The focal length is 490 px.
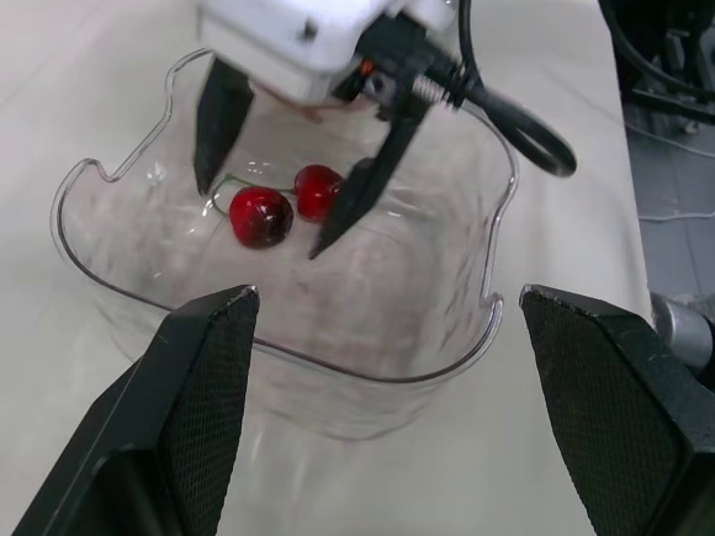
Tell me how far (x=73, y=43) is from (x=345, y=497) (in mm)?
343

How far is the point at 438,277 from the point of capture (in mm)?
259

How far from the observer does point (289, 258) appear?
0.25 meters

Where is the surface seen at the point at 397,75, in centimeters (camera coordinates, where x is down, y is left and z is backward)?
(-5.5, -1.2, -14.1)

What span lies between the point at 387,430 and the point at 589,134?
10.24 inches

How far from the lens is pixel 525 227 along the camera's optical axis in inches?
11.29

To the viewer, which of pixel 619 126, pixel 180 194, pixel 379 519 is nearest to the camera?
pixel 379 519

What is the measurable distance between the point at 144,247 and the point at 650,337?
0.23 metres

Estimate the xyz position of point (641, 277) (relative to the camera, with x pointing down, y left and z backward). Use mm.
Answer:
(6, -162, -279)

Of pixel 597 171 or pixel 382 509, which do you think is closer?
pixel 382 509

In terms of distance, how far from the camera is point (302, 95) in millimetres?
128

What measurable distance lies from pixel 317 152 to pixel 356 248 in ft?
0.24

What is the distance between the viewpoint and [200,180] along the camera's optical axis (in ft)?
0.75

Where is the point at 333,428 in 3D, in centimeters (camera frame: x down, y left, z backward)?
(6.9, 1.0, -21.0)

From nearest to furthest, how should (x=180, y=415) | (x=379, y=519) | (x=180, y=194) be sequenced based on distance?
(x=180, y=415), (x=379, y=519), (x=180, y=194)

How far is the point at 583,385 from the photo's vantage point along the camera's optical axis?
0.255 ft

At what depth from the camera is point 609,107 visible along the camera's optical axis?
36.6 centimetres

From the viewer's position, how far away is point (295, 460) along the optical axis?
201mm

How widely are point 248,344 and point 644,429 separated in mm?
68

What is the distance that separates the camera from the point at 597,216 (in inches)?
11.85

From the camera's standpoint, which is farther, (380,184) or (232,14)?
(380,184)

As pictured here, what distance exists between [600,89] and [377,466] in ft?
1.10

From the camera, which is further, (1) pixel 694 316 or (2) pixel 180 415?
(1) pixel 694 316
